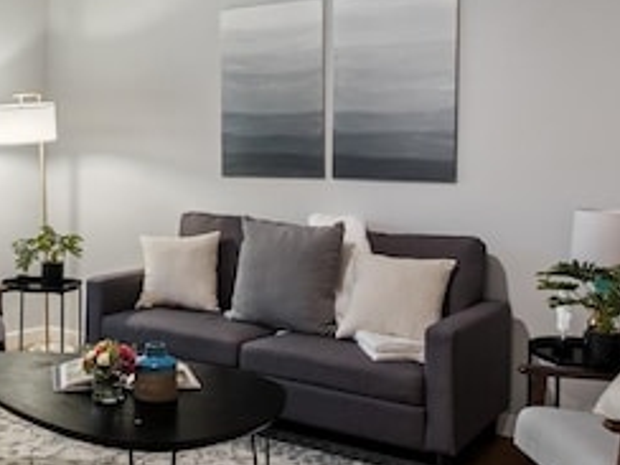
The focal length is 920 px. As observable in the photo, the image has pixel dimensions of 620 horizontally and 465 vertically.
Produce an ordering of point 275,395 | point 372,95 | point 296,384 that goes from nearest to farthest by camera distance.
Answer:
point 275,395 < point 296,384 < point 372,95

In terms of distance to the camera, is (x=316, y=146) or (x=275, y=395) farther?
(x=316, y=146)

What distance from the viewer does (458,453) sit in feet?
12.7

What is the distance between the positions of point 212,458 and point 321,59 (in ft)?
6.78

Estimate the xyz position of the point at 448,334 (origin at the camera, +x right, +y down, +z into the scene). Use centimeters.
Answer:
(50, 37, 367)

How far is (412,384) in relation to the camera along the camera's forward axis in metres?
3.69

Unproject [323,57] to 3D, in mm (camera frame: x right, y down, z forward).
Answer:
(64, -898, 4741)

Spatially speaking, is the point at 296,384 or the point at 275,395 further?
the point at 296,384

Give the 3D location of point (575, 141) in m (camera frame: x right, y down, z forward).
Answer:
(1.12, -0.41, 4.25)

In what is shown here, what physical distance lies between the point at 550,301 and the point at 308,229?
3.54ft

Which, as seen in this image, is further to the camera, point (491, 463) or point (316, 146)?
point (316, 146)

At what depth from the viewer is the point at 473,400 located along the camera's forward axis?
3856mm

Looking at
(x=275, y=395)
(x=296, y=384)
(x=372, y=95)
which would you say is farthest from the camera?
(x=372, y=95)

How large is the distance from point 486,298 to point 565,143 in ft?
2.52

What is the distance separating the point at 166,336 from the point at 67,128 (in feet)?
6.53

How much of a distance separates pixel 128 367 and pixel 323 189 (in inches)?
78.5

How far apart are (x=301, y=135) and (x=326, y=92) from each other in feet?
0.86

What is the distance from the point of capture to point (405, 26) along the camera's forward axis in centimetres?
452

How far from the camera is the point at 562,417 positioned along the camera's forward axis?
3.28 m

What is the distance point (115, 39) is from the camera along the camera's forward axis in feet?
17.7

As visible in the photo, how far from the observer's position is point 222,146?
201 inches

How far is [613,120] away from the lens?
4.17 m

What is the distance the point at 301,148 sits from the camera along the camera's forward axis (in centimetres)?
485
